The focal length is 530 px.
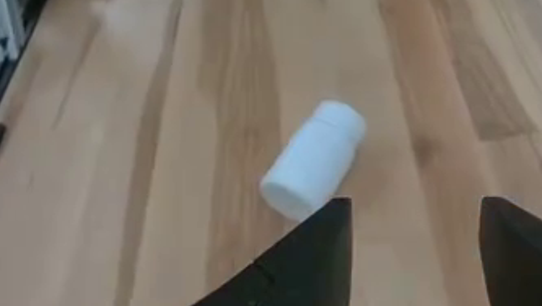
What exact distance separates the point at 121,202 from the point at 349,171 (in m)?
0.15

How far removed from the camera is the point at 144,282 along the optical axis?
0.33 metres

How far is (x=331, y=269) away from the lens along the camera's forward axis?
3.08 inches

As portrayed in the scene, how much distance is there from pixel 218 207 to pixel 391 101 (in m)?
0.14

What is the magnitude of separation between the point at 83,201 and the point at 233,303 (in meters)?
0.34

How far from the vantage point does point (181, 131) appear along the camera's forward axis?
0.40 metres

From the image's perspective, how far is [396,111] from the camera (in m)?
0.36

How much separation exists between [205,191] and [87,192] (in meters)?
0.09

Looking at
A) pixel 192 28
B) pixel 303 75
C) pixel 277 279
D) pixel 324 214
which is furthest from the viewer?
pixel 192 28

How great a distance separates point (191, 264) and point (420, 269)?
13.5cm

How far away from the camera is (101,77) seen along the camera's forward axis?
465 millimetres

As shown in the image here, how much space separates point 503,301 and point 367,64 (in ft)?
1.08

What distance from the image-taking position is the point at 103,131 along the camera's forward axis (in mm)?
423

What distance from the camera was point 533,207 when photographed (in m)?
0.29

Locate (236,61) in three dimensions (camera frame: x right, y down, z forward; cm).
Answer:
(-2.6, -7.5, 43.8)

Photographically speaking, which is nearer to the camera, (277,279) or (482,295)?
(277,279)

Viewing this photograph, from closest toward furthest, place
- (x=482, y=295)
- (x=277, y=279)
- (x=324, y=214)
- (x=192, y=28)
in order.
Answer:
(x=277, y=279) → (x=324, y=214) → (x=482, y=295) → (x=192, y=28)

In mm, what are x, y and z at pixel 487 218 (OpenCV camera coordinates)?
(41, 13, 95)

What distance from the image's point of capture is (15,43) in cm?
51.1

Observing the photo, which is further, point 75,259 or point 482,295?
point 75,259

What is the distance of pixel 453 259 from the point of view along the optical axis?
285mm

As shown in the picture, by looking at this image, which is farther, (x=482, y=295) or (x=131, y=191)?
(x=131, y=191)

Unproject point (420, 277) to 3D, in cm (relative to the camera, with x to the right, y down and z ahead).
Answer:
(8.2, 6.9, 28.4)
